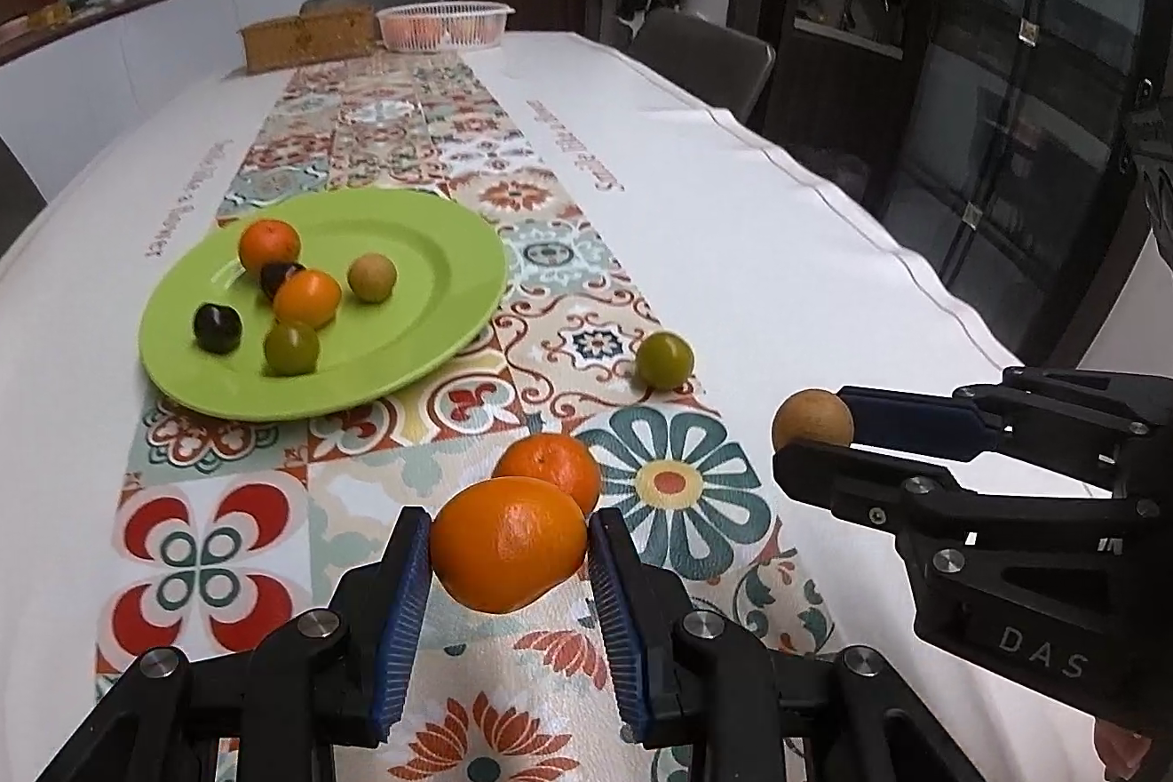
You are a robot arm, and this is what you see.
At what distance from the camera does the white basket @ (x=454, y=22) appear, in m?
0.808m.
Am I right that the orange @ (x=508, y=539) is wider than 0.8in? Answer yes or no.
Yes.
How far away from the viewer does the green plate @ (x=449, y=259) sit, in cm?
31.7cm.
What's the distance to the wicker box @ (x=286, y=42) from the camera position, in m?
0.808m.
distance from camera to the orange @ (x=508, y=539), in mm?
106mm.
